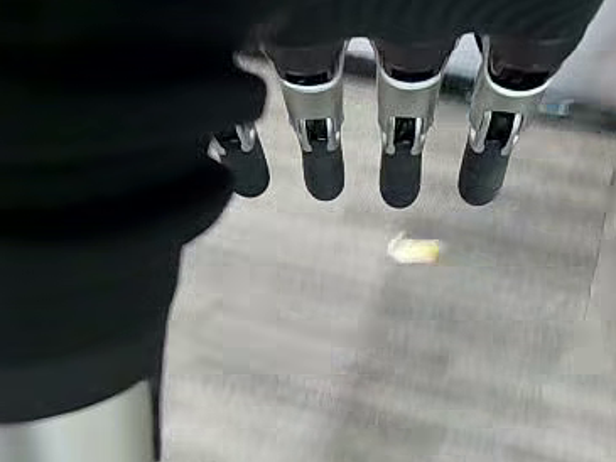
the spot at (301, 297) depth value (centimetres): 64
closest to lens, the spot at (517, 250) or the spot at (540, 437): spot at (540, 437)
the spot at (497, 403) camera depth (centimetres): 54
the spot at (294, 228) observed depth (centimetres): 68
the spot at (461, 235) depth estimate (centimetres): 64
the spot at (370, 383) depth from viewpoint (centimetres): 58
